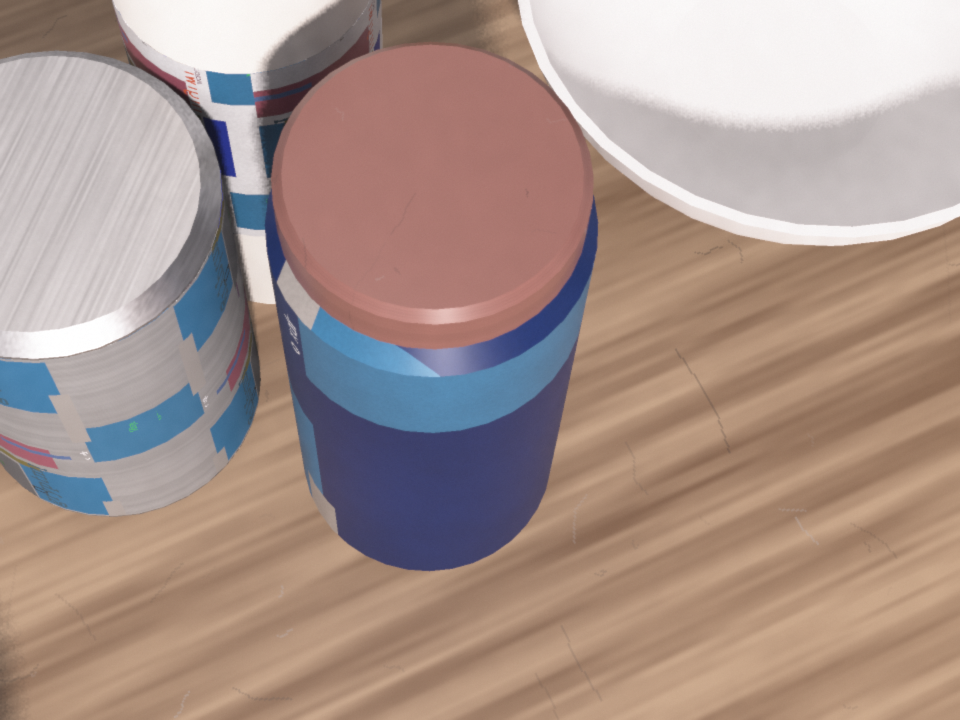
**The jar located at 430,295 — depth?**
Roughly 310 millimeters

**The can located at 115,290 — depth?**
Roughly 355 millimeters

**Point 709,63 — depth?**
Roughly 507 millimeters

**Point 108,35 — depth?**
Roughly 509 millimeters

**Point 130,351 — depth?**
Roughly 362 millimeters

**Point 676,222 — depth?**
Roughly 490 millimeters

